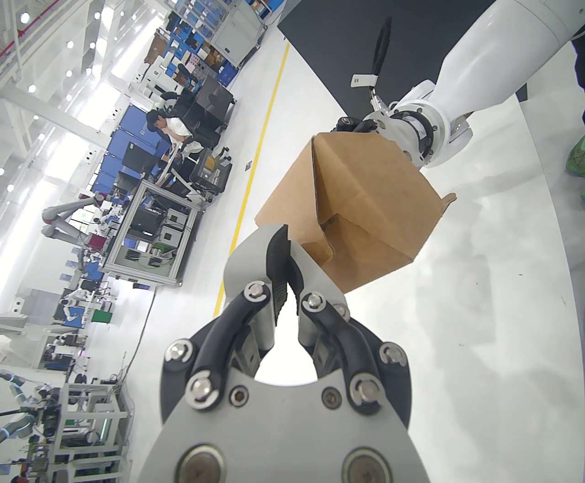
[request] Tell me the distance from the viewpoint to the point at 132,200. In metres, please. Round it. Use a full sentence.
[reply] From where the picture was taken, the point at 132,200 is about 2.69 m away.
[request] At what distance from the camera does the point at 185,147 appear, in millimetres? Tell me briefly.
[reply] The depth of the point at 185,147 is 2983 mm.
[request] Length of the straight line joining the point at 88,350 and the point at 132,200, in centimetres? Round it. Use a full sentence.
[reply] The direct distance between the point at 88,350 and the point at 132,200 works out to 763 cm.
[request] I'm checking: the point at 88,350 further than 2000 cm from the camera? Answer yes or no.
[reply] No
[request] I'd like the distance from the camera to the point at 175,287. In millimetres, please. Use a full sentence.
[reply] Seen from the camera, the point at 175,287 lies at a depth of 3094 mm.
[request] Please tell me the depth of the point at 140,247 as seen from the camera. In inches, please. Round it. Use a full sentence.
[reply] The distance between the lens and the point at 140,247 is 127 in.
